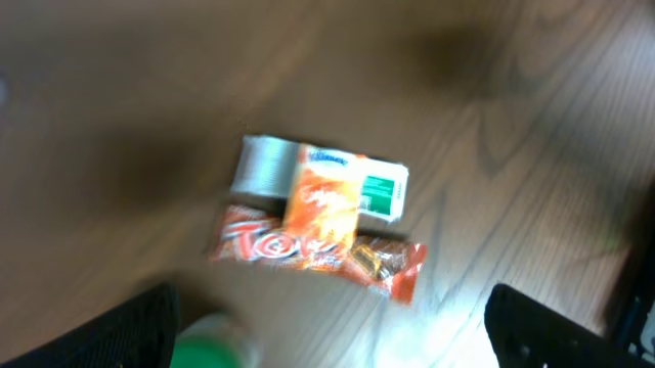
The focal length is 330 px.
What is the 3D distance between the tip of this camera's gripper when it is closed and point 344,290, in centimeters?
21.8

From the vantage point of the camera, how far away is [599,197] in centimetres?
34.3

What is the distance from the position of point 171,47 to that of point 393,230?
0.280 metres

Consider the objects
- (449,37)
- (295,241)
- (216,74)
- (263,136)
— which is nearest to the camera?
(295,241)

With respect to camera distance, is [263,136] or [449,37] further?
[449,37]

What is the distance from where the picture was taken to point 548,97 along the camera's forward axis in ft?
1.167

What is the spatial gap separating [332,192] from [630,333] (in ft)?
1.058

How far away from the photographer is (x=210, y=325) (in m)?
0.252

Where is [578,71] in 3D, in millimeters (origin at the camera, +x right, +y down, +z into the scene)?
(275, -126, 364)

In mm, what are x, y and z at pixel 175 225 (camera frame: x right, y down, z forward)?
(-139, 37, 297)

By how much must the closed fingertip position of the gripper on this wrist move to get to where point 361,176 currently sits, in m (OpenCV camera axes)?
(0.027, -0.041, 0.184)

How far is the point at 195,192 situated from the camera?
0.304 metres

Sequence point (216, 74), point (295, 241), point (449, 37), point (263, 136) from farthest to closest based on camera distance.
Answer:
1. point (449, 37)
2. point (216, 74)
3. point (263, 136)
4. point (295, 241)

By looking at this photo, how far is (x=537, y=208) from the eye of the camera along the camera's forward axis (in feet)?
1.099

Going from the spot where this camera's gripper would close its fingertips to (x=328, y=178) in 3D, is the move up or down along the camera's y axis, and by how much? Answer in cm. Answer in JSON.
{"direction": "up", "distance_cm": 3.9}

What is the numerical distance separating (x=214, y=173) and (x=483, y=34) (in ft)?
1.047

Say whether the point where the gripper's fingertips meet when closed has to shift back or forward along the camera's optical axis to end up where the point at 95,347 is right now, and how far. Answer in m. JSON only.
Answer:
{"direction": "back", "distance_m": 0.028}

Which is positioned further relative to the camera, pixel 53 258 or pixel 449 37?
pixel 449 37

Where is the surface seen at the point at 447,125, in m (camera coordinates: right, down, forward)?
(0.120, -0.061, 0.339)

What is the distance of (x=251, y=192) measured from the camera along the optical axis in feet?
0.939

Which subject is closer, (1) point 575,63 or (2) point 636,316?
(2) point 636,316

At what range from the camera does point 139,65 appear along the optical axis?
31.7 centimetres

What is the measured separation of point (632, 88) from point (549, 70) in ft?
0.326

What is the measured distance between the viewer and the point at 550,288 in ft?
1.058

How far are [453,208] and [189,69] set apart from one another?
291 millimetres

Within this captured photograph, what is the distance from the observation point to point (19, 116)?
0.978 feet

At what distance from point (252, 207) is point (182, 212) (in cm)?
6.2
